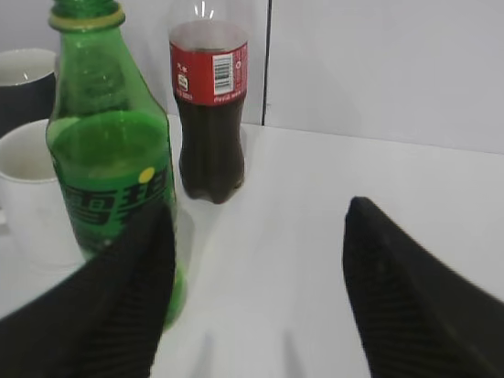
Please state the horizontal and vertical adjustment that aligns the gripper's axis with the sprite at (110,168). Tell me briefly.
You'd move 7.5 centimeters to the left and 3.4 centimeters down.
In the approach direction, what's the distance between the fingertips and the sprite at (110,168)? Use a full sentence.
Along where the gripper points, the separation between its tips and the sprite at (110,168) is 10.5 centimeters.
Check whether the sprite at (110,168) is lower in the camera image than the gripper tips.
No.
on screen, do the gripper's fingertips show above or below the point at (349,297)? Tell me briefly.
In the photo, the gripper's fingertips are above the point at (349,297).
